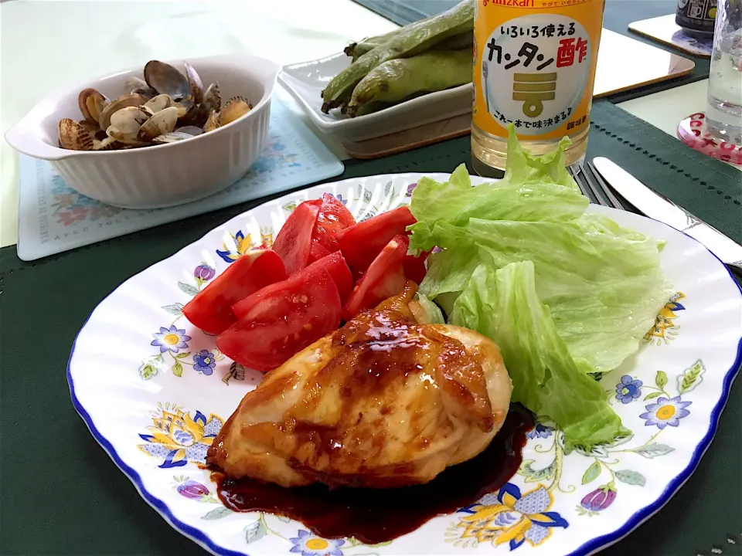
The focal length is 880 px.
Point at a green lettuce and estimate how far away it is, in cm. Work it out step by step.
Location: (556, 287)
Edge pixels: (459, 167), (619, 431)
Size in pixels = sqrt((619 - 459)^2 + (431 - 167)^2) = 309 px
Physical size ≈ 14.6 cm
Distance = focal length * physical size / size in pixels = 880 * 14.6 / 309 = 41.6 cm
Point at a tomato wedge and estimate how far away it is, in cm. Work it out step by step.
Location: (283, 319)
Edge pixels: (227, 356), (334, 285)
Size in pixels = sqrt((334 - 227)^2 + (356 - 285)^2) = 128 px
Physical size ≈ 6.2 cm
Distance = focal length * physical size / size in pixels = 880 * 6.2 / 128 = 42.6 cm
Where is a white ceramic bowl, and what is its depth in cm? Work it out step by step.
Location: (158, 161)
Edge pixels: (17, 150), (267, 120)
Size in pixels = sqrt((267 - 17)^2 + (150 - 120)^2) = 252 px
Physical size ≈ 15.3 cm
Distance = focal length * physical size / size in pixels = 880 * 15.3 / 252 = 53.4 cm
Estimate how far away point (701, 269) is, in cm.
42.3
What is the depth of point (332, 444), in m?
0.365
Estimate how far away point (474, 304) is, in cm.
40.8
